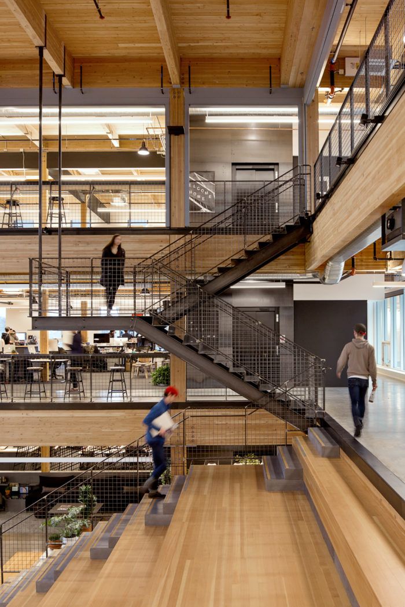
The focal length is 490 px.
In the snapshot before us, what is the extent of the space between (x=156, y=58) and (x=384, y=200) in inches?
369

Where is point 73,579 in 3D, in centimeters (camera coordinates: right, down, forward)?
(-159, 342, 600)

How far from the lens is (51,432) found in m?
11.2

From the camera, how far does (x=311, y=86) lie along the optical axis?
422 inches

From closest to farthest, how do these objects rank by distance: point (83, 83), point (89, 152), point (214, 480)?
point (214, 480) < point (83, 83) < point (89, 152)

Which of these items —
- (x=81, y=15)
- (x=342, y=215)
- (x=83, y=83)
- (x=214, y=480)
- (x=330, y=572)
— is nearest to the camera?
(x=330, y=572)

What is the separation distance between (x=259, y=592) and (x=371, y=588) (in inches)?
58.5

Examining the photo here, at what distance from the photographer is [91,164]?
47.6 feet

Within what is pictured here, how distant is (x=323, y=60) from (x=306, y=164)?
8.44 ft

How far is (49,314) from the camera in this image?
52.7 feet

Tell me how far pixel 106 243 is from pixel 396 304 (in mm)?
9188

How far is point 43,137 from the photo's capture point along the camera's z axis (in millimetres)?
15688

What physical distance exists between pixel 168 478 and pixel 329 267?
5959 mm

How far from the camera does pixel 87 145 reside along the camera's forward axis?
54.4 feet

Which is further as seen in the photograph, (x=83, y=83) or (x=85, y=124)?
(x=85, y=124)

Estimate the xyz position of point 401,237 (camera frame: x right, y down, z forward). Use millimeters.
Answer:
(1834, -610, 4465)

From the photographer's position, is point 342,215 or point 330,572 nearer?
point 330,572

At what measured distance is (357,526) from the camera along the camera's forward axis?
15.2ft

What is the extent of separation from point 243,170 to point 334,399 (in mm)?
6970

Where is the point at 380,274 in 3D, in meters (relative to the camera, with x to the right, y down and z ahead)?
(4.74, -0.76, 12.90)

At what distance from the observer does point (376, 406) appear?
9.07 m

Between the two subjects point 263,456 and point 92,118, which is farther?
point 92,118

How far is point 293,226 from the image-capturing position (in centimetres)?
1005
